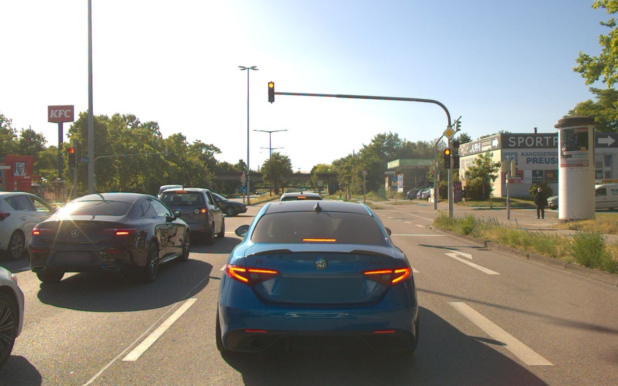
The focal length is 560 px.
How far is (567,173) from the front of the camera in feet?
74.0

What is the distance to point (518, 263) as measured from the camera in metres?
12.7

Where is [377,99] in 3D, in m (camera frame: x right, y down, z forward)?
(3.03, -3.94, 24.79)

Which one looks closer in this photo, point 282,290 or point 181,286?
point 282,290

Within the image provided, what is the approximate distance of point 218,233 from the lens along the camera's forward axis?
1733 cm

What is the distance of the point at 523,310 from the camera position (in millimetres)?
7557

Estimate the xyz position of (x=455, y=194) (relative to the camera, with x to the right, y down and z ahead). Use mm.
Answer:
(14570, 184, 55661)

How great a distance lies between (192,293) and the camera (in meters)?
8.34

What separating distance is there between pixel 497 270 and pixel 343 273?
7840mm

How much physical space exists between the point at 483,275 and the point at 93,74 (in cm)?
2109

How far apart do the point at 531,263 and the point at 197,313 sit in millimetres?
8575

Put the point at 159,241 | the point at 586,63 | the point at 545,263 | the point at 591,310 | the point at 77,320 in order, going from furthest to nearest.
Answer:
1. the point at 586,63
2. the point at 545,263
3. the point at 159,241
4. the point at 591,310
5. the point at 77,320

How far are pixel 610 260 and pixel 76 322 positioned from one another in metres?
9.26

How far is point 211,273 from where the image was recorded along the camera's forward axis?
10460 millimetres

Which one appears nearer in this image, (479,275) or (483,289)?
(483,289)

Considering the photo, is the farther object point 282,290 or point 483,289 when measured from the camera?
point 483,289

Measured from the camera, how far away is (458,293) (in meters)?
8.67

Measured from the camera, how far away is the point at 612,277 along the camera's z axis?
1015 centimetres

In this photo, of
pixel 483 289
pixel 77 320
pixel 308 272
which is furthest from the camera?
pixel 483 289

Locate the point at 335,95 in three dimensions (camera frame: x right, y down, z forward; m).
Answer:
(1.16, -4.09, 24.73)

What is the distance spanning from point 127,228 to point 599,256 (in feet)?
28.7

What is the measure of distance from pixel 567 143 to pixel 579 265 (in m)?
12.6

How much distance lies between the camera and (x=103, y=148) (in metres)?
71.2
